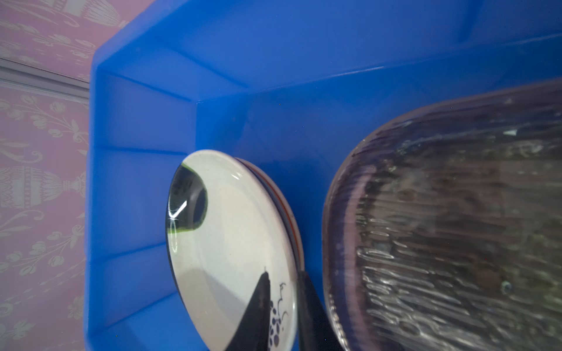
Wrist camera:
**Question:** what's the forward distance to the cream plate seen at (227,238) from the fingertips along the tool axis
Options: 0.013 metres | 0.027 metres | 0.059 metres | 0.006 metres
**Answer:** 0.059 metres

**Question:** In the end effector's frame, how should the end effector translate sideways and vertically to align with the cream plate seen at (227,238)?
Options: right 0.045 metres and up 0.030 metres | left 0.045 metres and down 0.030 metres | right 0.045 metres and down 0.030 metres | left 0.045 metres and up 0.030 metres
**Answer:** left 0.045 metres and down 0.030 metres

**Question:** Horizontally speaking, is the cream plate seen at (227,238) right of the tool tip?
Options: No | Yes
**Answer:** No

